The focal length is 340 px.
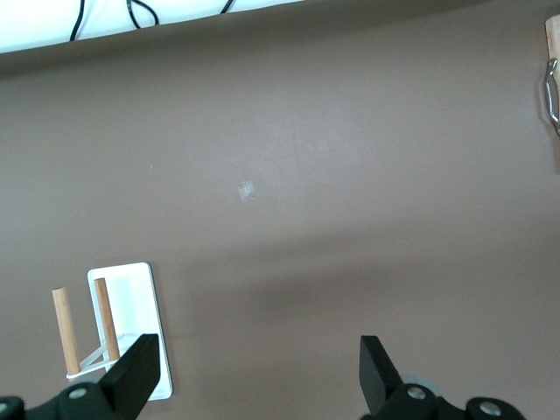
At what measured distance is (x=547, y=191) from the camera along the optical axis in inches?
21.03

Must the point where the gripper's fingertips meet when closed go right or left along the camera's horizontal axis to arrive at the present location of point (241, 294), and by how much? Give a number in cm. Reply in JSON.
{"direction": "left", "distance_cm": 5.7}

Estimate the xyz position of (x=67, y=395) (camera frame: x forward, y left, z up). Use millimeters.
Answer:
(102, 65, -55)

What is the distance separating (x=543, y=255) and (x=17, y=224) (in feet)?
2.855

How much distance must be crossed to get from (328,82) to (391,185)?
191 mm

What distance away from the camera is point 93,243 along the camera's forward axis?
56.6cm

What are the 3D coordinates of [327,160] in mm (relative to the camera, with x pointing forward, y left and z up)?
(543, -72, 85)

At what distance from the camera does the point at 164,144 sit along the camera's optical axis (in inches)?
21.67

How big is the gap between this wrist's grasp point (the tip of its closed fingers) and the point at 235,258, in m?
0.400

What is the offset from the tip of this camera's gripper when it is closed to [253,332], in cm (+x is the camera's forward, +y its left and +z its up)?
(40.2, 3.9, -13.6)

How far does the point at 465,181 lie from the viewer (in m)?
0.538

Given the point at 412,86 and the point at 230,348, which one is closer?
the point at 412,86

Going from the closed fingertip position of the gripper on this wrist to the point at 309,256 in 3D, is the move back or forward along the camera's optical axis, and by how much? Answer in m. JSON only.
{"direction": "forward", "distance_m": 0.390}

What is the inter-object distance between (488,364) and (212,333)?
0.462 metres

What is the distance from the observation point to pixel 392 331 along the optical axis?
1.830ft

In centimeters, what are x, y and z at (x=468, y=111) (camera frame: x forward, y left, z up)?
(53.0, -29.3, 16.1)

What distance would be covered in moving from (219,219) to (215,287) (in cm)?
11.4

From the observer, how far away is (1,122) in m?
0.558

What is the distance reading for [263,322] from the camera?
56.5 centimetres

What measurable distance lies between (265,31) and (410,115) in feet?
0.870

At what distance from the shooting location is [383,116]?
0.535 meters

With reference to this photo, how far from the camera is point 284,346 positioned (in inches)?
22.29

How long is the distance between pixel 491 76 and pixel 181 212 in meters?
0.537
